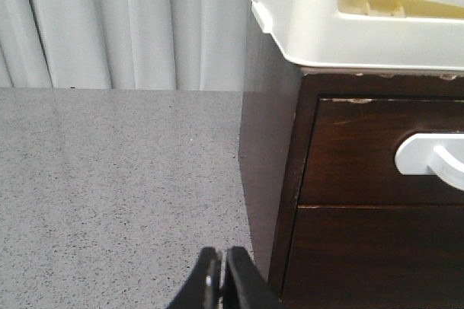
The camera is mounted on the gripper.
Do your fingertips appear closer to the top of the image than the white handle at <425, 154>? no
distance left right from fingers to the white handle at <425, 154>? 5.1 in right
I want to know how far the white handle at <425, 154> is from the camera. 9.4 in
